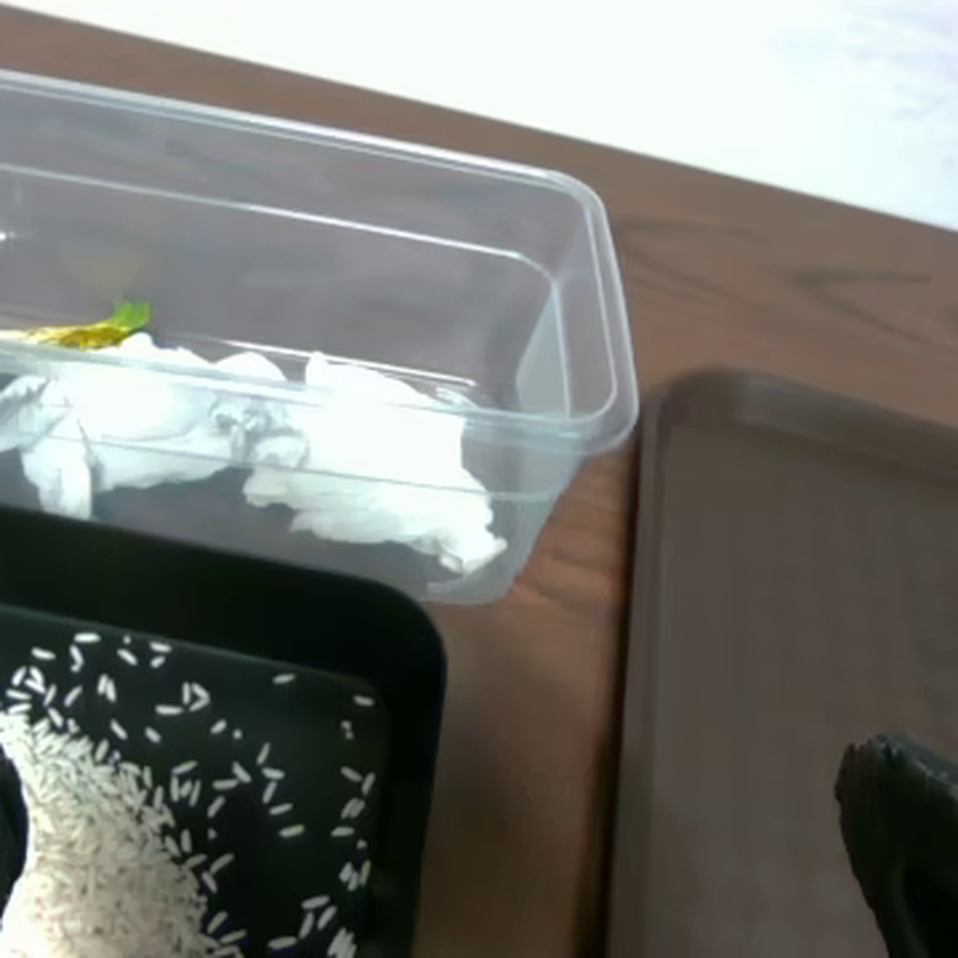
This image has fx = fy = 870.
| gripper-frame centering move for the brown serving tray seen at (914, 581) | right by 196 mm, down by 115 mm |
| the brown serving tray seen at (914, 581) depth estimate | 344 mm |
